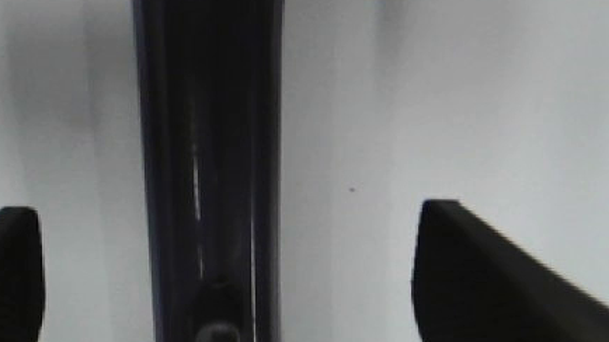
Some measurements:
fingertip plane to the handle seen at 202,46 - 4.4 centimetres.
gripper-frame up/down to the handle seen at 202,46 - Up: 2.3 centimetres.
